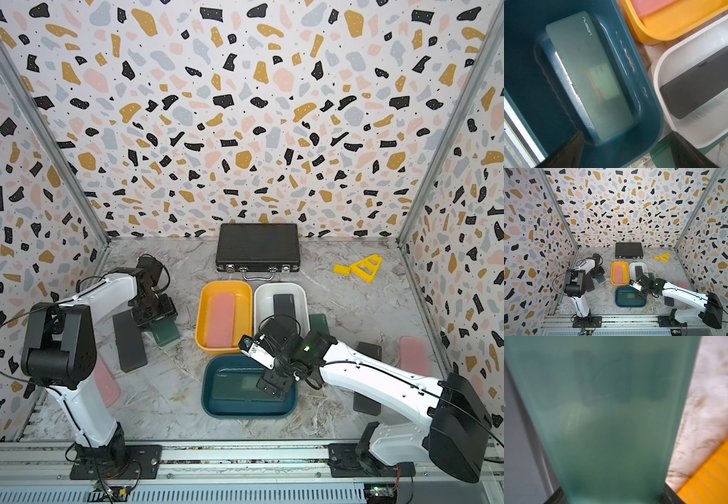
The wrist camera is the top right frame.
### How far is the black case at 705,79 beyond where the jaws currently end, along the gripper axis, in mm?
About 112 millimetres

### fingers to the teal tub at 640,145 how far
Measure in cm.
About 7.7 centimetres

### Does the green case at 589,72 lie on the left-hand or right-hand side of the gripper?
Left

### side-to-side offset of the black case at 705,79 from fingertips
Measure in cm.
Right by 15.7 centimetres

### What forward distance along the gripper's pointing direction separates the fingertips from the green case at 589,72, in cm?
About 8.5 centimetres

